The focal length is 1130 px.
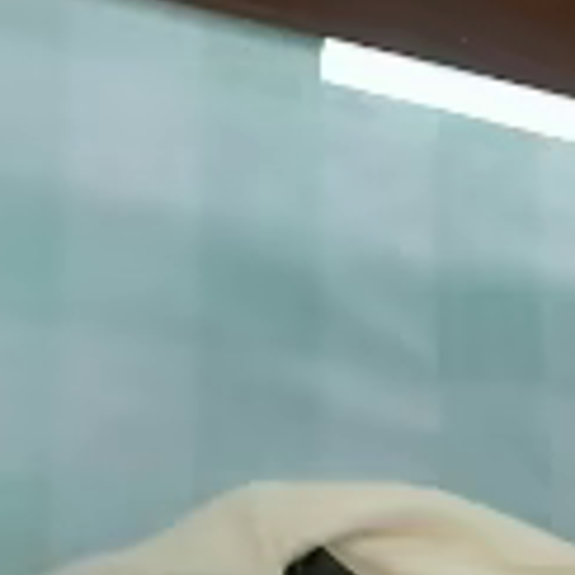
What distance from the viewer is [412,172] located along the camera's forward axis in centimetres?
36.5

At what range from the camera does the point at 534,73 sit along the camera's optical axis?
40.0 cm

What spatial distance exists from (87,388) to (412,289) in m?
0.108

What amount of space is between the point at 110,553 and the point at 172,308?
0.071 meters

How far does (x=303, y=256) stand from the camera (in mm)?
342

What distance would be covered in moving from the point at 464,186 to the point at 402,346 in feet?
0.199

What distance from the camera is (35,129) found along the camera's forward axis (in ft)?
1.049

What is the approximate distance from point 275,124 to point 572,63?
0.403 feet

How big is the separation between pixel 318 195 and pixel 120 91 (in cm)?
6.6

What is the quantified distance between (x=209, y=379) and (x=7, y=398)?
0.186 feet

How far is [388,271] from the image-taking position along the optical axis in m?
0.352

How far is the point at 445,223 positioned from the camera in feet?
1.197

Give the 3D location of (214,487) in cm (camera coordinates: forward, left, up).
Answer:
(31.1, 2.0, -5.5)

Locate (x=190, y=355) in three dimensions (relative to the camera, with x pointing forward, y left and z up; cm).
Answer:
(31.9, 2.7, -1.9)

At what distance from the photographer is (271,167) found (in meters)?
0.346

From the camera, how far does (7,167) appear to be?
0.314 m

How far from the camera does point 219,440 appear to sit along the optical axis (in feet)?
1.035

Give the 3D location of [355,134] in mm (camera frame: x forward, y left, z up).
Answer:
(361, -21, 48)
